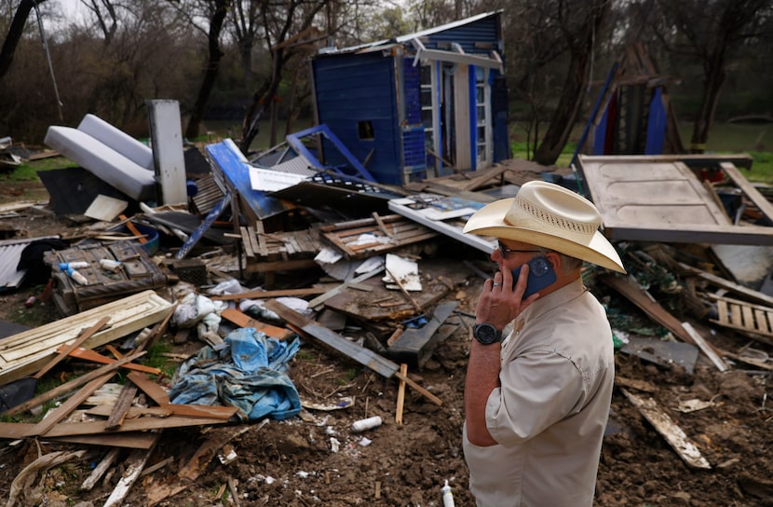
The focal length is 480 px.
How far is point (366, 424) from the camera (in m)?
4.55
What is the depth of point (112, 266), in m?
6.84
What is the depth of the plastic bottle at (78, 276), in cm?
630.9
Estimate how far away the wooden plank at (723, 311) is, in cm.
678.1
